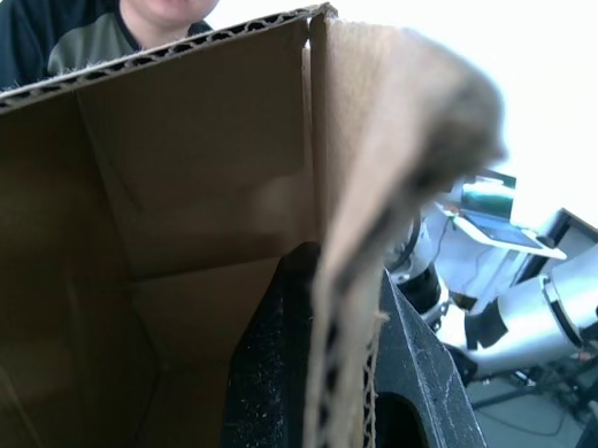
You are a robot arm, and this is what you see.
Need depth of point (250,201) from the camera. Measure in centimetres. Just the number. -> 13.1
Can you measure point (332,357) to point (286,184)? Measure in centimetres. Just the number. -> 7.0
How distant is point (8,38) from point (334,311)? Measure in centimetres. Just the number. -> 87.3
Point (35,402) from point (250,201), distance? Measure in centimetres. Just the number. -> 7.2
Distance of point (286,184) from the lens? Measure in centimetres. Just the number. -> 12.8
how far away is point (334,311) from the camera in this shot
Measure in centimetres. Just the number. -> 6.6
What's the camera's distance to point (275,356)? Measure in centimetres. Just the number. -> 6.6
